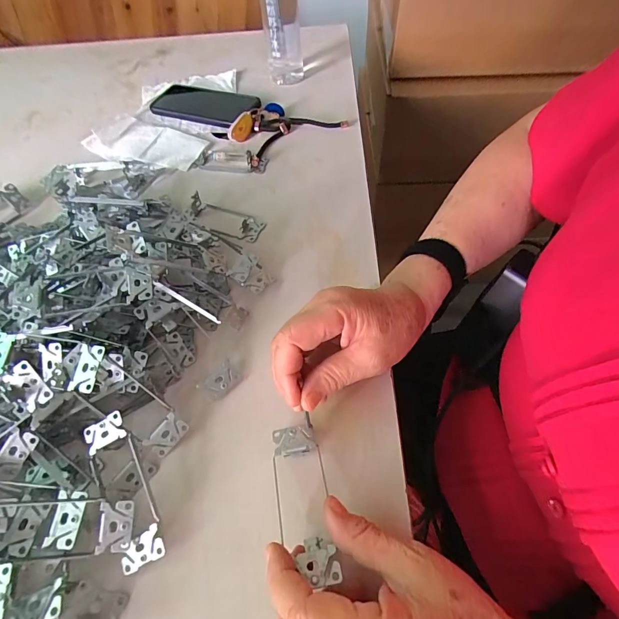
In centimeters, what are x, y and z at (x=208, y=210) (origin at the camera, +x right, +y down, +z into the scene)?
(-12.2, -11.9, 44.5)

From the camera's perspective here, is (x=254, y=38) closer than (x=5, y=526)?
No

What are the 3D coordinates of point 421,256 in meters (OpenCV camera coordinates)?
(0.097, -0.046, 0.320)

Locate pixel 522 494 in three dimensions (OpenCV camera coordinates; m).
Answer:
(0.165, 0.143, 0.286)

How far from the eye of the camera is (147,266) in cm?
32.0

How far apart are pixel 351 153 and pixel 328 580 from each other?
0.461m

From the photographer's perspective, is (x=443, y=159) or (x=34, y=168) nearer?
(x=34, y=168)

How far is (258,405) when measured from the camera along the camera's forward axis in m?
0.315

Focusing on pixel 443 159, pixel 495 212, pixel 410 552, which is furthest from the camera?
pixel 443 159

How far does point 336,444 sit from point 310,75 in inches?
22.99

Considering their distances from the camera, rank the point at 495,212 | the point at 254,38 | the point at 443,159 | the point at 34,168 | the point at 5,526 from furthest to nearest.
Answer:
1. the point at 443,159
2. the point at 254,38
3. the point at 34,168
4. the point at 495,212
5. the point at 5,526

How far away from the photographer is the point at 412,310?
11.25 inches

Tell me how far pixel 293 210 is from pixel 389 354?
0.800 ft

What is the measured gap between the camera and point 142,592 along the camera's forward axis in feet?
0.813

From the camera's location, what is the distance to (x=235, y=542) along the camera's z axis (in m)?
0.261

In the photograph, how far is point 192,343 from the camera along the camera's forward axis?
34.9 centimetres

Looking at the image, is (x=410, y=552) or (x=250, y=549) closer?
(x=410, y=552)

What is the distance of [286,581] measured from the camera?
0.205m

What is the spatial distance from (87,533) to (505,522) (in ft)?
1.051

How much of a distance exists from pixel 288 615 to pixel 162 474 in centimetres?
14.3

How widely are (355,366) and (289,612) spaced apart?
0.482 ft

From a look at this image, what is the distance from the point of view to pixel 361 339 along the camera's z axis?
0.274 meters

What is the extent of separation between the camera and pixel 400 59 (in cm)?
72.8
